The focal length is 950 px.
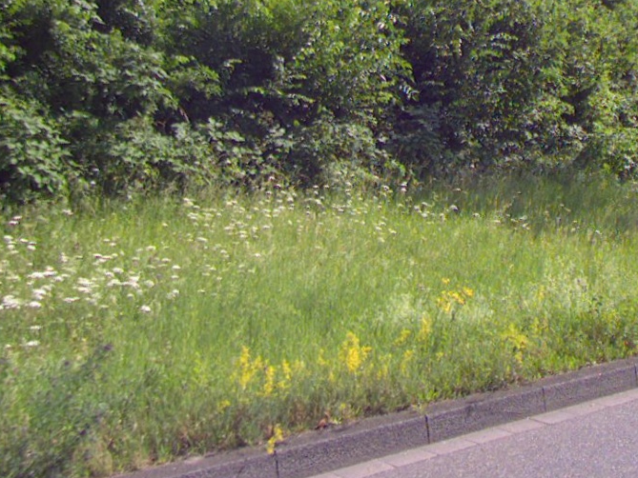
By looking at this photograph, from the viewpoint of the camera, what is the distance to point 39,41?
441 inches

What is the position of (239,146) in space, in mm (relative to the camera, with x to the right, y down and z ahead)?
(-1008, -1145, 12043)

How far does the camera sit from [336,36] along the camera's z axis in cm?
1287

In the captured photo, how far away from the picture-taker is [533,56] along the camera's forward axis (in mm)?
16265

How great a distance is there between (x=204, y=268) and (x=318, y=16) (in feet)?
23.0

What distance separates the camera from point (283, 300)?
6951 mm

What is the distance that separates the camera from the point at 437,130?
13.4 metres

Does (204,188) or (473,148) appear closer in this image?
(204,188)

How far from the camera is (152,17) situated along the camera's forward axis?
38.1 feet

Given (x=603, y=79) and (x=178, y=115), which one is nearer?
(x=178, y=115)

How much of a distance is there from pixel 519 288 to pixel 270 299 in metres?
1.96

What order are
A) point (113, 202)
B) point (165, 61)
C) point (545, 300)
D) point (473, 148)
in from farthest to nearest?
1. point (473, 148)
2. point (165, 61)
3. point (113, 202)
4. point (545, 300)

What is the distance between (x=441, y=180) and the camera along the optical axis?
44.8 ft

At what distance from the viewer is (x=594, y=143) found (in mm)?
17511

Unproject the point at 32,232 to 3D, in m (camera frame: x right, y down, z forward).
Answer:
(-2.58, -0.06, 8.60)

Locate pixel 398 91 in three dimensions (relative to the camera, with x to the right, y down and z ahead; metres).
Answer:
(1.25, -2.24, 14.75)

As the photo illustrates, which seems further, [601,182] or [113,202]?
[601,182]

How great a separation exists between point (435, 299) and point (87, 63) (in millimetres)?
5405

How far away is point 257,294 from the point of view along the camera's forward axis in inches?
270

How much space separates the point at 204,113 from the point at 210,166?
67 cm

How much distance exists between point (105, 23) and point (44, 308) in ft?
24.0

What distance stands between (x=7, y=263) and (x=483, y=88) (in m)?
10.2

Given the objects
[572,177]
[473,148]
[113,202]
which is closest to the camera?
[113,202]
